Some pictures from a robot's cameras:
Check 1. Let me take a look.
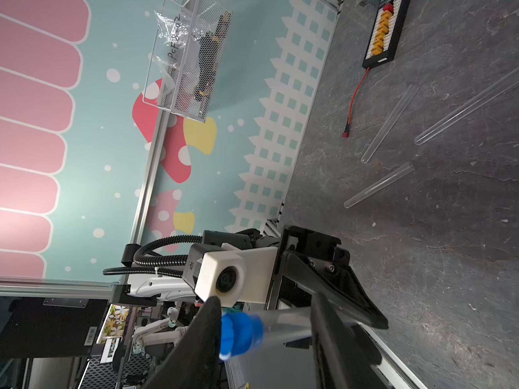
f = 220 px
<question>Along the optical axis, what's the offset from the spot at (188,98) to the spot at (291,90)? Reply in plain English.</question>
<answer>Something like 19.7 centimetres.</answer>
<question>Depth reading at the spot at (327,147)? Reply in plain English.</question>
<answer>Around 57.8 centimetres.</answer>
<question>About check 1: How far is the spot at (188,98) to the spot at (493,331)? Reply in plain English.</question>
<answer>It comes to 64.0 centimetres.</answer>
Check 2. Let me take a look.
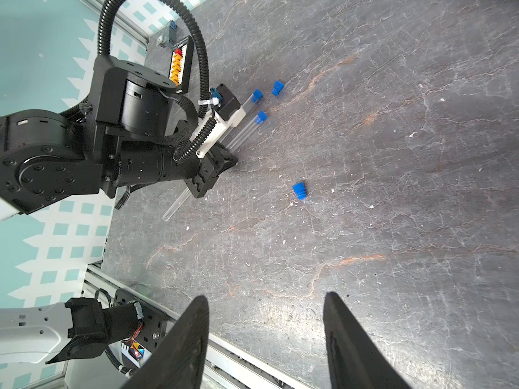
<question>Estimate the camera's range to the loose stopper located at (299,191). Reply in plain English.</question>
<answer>32.4 centimetres or so.</answer>
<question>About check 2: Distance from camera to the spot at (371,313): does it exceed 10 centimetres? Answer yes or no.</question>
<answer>Yes</answer>
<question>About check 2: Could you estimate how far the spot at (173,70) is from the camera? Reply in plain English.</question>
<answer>That's 55.5 centimetres.</answer>
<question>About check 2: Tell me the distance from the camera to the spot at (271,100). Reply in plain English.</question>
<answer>It's 39.4 centimetres away.</answer>
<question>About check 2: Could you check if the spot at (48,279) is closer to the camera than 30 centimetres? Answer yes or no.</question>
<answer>No</answer>
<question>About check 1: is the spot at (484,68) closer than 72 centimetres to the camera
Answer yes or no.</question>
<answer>Yes</answer>
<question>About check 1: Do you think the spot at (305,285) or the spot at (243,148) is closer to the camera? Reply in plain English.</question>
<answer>The spot at (305,285).</answer>
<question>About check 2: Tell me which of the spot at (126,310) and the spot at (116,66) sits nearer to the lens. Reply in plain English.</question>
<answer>The spot at (116,66) is nearer.</answer>
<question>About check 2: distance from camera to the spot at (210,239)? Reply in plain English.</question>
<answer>Somewhere near 41.9 centimetres.</answer>
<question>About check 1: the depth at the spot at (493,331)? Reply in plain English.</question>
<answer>Roughly 24.3 centimetres from the viewpoint.</answer>
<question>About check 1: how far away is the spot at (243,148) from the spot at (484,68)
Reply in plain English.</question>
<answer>Looks like 56.7 centimetres.</answer>
